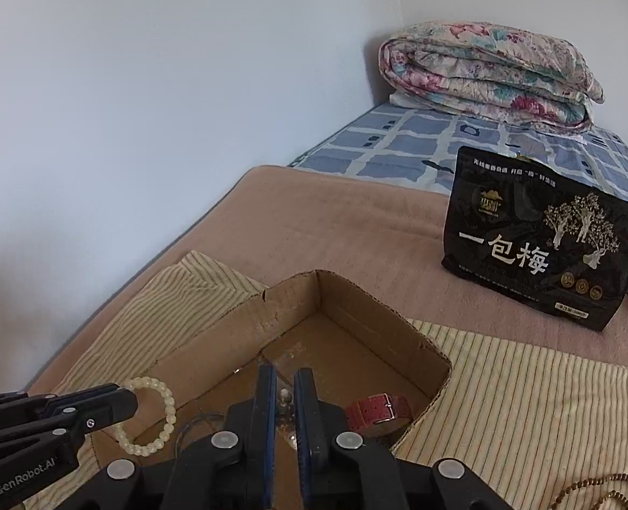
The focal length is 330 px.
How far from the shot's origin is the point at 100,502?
0.04 meters

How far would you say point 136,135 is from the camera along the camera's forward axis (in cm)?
40.9

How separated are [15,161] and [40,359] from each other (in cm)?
27.5

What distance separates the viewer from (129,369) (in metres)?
0.31

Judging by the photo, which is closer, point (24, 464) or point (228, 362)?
point (24, 464)

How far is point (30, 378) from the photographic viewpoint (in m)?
0.32

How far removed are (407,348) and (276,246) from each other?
0.827 ft

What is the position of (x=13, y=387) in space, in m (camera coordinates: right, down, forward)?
(-0.414, 0.174, 0.292)

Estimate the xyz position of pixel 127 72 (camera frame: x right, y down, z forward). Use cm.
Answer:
(-24.8, -26.5, 36.1)

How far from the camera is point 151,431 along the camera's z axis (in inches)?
9.81

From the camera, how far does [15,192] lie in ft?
0.89

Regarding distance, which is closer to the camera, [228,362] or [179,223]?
[228,362]

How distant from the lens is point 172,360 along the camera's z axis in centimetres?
25.5

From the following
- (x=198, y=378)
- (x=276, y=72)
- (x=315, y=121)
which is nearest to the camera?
(x=198, y=378)

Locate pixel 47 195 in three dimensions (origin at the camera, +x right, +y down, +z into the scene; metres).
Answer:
(-0.327, -0.085, 0.314)

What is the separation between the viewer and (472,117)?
0.91 m

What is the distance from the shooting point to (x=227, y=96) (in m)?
0.54

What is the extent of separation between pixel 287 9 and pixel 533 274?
694mm

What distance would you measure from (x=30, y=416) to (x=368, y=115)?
1.07 m

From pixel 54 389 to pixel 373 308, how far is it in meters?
0.39

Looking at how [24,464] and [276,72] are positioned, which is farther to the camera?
[276,72]

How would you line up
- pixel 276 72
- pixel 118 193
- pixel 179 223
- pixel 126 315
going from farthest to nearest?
pixel 276 72 → pixel 179 223 → pixel 118 193 → pixel 126 315

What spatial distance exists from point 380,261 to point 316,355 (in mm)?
163
